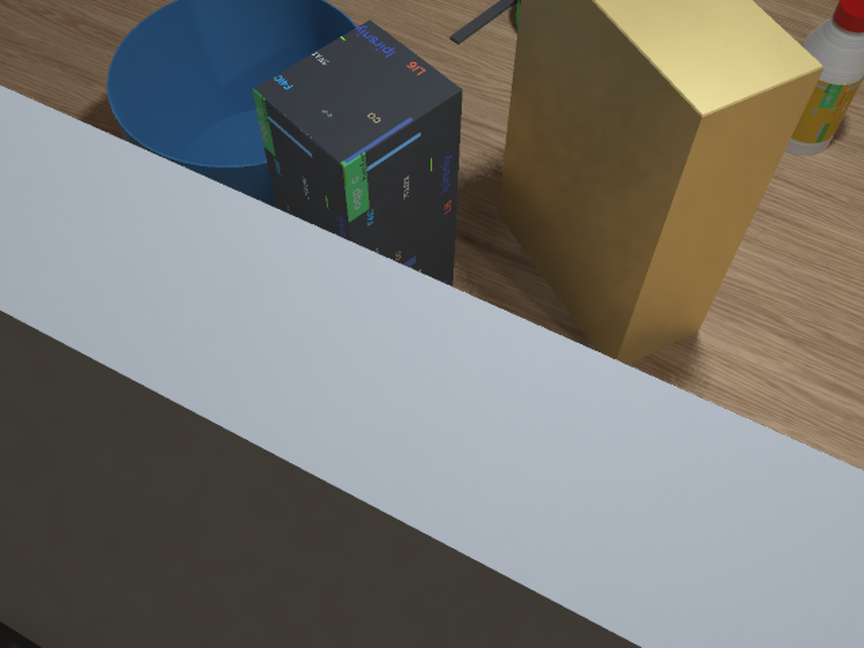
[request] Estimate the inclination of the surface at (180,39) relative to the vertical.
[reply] 8°.
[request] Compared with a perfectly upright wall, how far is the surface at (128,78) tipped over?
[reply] 6°.
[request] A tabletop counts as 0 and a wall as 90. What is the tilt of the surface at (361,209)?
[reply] 90°.
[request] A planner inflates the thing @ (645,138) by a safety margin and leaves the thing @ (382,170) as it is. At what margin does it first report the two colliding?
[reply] 7 centimeters.
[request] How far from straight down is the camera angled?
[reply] 32°.
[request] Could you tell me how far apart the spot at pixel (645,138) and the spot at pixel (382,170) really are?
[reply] 14 centimeters.
